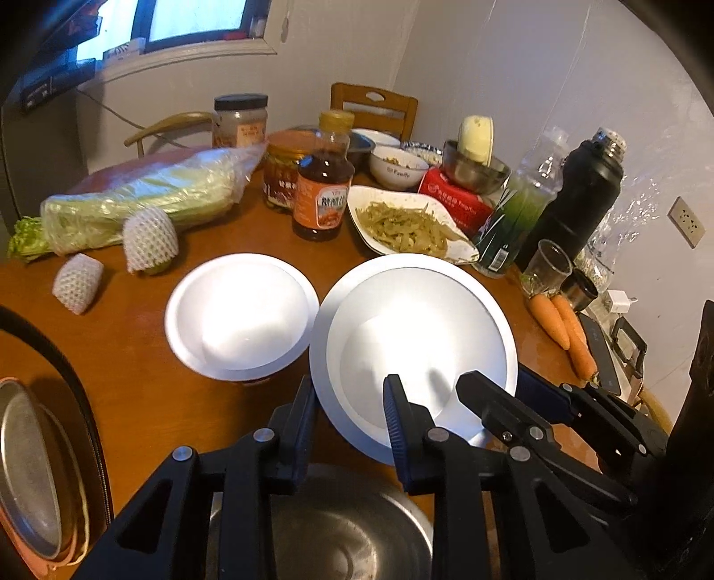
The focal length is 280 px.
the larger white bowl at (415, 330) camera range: 6.4 inches.
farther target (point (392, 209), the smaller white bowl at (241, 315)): Point (392, 209).
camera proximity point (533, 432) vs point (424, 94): Point (533, 432).
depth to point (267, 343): 7.9 inches.
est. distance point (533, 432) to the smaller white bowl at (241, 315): 8.2 inches.
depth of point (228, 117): 12.5 inches.
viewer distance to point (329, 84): 37.9 inches.
